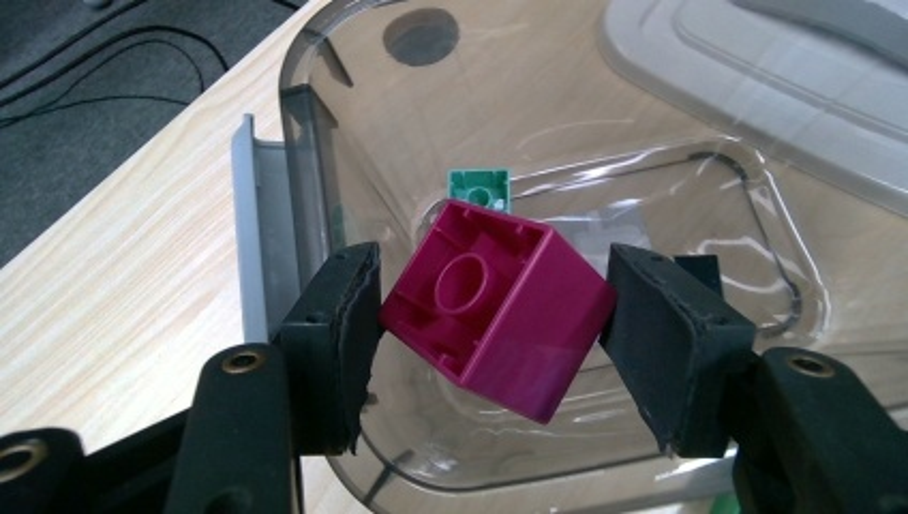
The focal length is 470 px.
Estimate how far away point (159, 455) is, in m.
0.065
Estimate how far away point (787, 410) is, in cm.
5.9
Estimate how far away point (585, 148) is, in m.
0.268
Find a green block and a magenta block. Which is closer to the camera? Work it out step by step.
Green block: pixel (478, 187), depth ≈ 23.6 cm
Magenta block: pixel (493, 311), depth ≈ 8.7 cm
Comparison: 8.7 < 23.6
Closer: magenta block
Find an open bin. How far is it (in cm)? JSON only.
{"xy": [322, 138], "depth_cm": 14.8}
